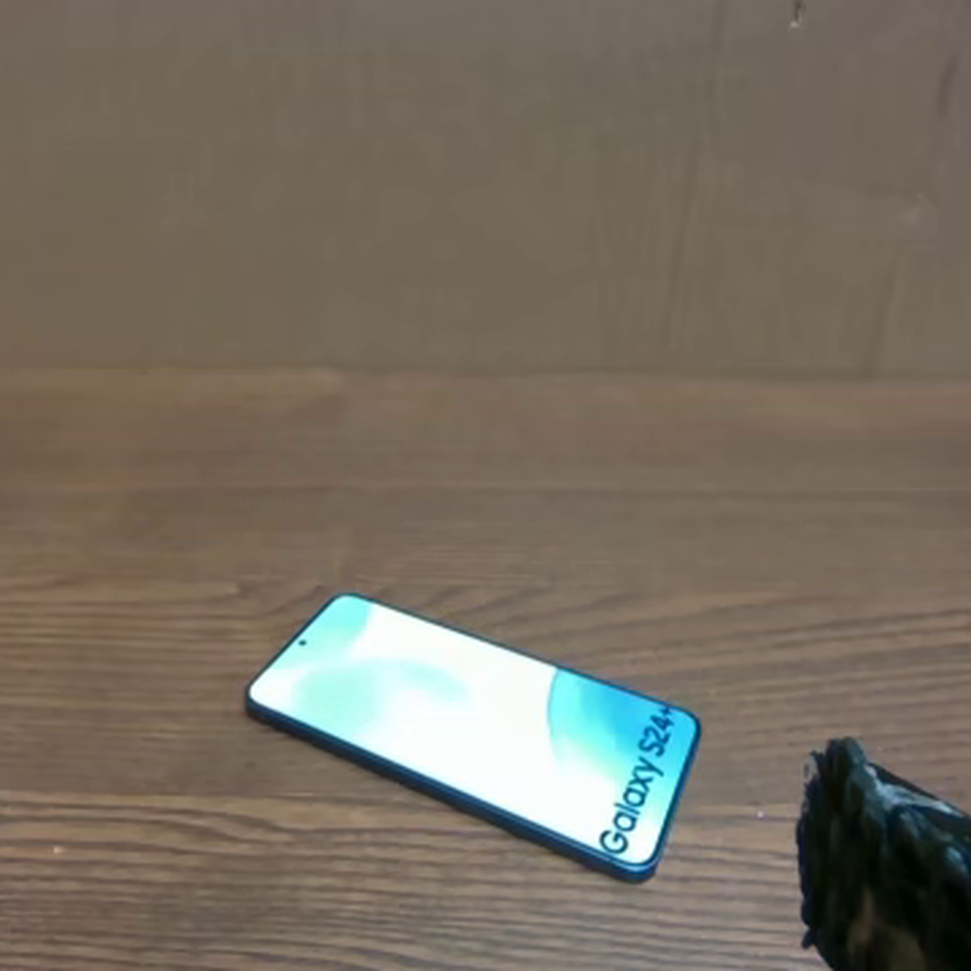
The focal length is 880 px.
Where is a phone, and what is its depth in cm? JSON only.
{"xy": [546, 751], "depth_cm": 30.8}
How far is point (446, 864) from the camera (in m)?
0.28
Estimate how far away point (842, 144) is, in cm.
54.7
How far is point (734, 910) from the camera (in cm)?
26.4
